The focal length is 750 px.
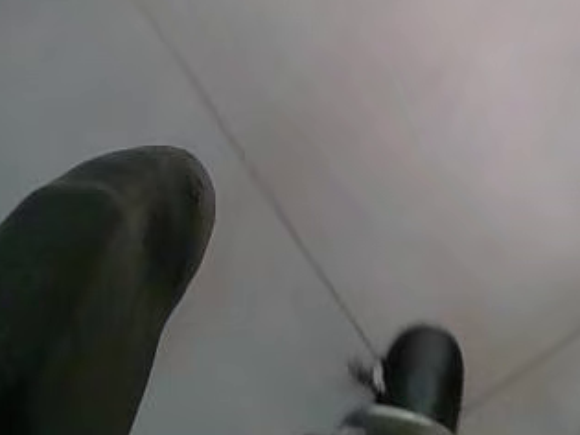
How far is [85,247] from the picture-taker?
7.2cm

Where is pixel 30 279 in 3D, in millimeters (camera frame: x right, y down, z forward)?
(-22, 5, 67)

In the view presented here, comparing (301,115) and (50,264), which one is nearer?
(50,264)

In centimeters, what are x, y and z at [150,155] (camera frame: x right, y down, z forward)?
(-1.7, -0.8, 9.5)

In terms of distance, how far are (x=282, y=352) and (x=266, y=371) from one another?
0.069 feet

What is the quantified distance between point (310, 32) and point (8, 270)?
58.6cm

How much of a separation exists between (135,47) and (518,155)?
0.347 meters

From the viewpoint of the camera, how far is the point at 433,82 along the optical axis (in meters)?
0.610

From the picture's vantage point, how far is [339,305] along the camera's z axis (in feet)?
2.095

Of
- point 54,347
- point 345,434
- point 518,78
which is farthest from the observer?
point 518,78

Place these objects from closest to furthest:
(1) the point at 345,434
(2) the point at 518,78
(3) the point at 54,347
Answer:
(3) the point at 54,347 → (1) the point at 345,434 → (2) the point at 518,78

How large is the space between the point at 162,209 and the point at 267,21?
1.886 feet

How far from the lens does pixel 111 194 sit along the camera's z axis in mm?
80

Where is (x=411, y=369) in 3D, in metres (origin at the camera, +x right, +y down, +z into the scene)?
(0.086, 0.106, 0.533)

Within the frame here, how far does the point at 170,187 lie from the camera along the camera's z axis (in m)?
0.091

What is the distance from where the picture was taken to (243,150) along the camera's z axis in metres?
0.650

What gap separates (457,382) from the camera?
561mm

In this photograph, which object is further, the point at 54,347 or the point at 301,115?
the point at 301,115

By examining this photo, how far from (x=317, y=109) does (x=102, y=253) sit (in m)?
0.570

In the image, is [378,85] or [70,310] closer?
[70,310]

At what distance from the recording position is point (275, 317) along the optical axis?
65.1 centimetres

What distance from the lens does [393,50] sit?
24.23 inches

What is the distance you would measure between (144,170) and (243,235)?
56.5 cm
